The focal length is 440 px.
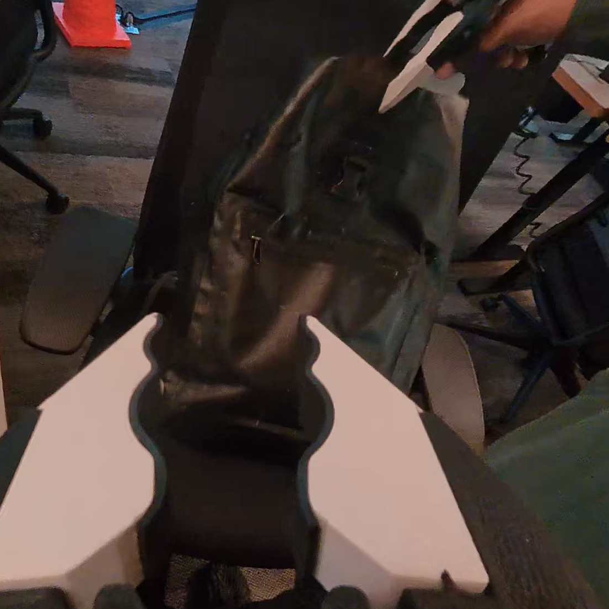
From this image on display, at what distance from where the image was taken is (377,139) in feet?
1.747

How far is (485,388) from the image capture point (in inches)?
70.04

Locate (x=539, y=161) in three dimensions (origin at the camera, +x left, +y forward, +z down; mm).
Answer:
(-1477, 3331, -886)

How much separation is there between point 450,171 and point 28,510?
57.8 cm

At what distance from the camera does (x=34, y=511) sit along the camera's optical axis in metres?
0.062

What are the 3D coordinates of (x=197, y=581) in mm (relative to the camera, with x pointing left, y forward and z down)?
(251, 938, 651)

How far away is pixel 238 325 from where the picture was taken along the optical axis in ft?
1.808

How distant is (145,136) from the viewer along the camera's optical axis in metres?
1.840

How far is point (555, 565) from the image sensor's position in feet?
0.220

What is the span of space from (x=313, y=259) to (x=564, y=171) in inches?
70.27

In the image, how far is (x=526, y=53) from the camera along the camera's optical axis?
1.645 ft

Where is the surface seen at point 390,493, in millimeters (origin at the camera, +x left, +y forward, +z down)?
(-14, 75, 33)

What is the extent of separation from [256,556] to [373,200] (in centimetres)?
51.5

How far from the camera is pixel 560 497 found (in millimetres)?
306

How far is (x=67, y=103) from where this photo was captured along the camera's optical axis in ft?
5.775

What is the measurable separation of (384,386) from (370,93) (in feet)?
1.545
